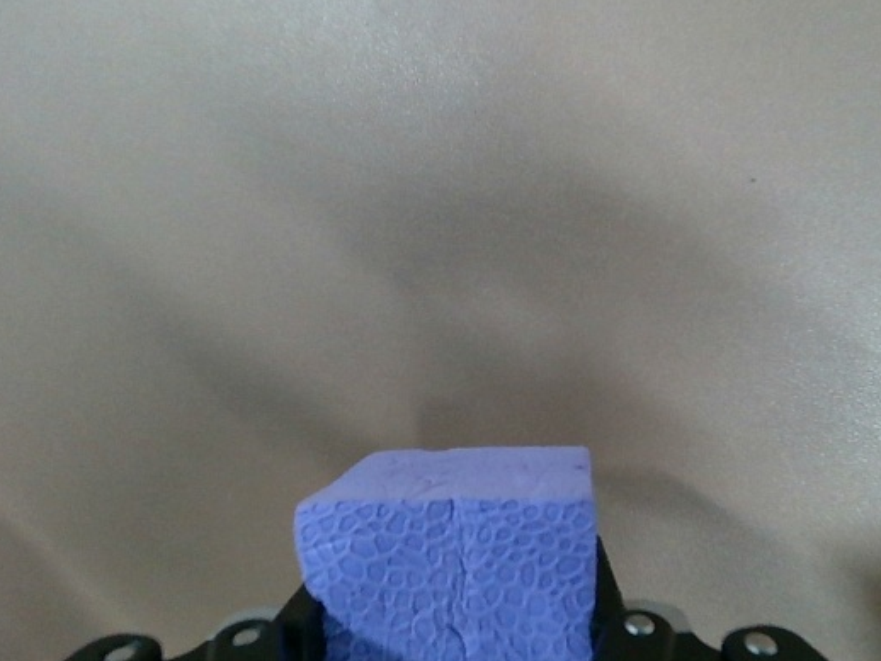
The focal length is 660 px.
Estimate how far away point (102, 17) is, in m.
0.249
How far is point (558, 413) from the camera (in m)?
0.212
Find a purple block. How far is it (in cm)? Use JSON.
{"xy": [448, 561], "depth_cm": 11.7}
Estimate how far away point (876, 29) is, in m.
0.181
